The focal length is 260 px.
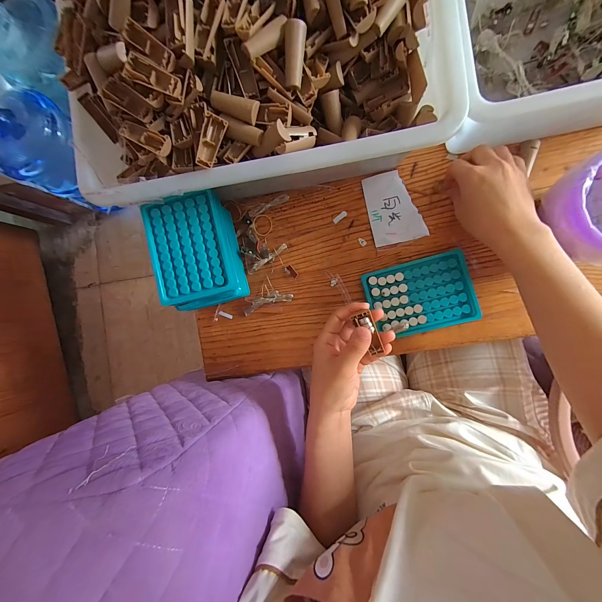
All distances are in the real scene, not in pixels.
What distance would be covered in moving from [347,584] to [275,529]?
83mm

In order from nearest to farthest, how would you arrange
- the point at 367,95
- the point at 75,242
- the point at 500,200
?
the point at 500,200 < the point at 367,95 < the point at 75,242

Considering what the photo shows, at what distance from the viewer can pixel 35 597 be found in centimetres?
15.7

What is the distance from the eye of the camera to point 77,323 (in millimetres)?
1001

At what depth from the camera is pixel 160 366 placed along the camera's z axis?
978 mm

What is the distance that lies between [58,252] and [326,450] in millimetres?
1255

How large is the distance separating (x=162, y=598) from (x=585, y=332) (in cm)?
38.4

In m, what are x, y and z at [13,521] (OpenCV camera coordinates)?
(-0.180, 0.138, 0.163)

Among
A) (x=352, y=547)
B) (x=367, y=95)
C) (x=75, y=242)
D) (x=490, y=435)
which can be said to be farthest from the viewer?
(x=75, y=242)

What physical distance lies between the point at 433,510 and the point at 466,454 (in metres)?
0.092

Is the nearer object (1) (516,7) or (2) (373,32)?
(2) (373,32)

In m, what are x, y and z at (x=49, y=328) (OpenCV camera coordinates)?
(-0.943, 0.102, 0.973)

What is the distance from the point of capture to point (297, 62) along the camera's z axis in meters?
0.250

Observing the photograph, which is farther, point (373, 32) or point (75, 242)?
point (75, 242)

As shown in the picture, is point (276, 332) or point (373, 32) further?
point (276, 332)

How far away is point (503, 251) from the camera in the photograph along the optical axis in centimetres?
27.1

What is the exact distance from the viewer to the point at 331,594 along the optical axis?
199 millimetres

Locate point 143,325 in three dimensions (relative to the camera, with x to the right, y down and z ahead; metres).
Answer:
(-0.606, 0.095, 0.999)

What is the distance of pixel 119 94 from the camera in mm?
247

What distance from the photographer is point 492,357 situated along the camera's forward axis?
367 millimetres

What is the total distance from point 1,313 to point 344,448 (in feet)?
3.757

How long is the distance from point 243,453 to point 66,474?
0.433 ft

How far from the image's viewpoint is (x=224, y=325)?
0.402 metres
